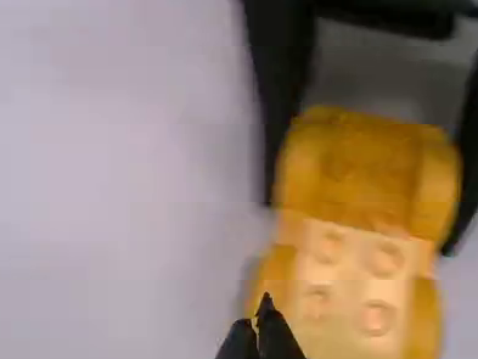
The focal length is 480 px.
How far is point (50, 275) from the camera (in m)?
0.194
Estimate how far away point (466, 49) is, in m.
0.214
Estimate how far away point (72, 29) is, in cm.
24.3
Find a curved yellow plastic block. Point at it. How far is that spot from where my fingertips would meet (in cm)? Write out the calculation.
Where the fingertips would meet: at (257, 340), depth ≈ 9.5 cm
Curved yellow plastic block: at (367, 184), depth ≈ 15.0 cm
Forward = object depth − fingertip depth = 15.0 − 9.5 = 5.5 cm
Right of the fingertips ≈ 3.5 cm
Down from the fingertips ≈ -2.9 cm
Distance = √(forward² + right² + down²) = √(5.5² + 3.5² + (-2.9)²) = 7.1 cm
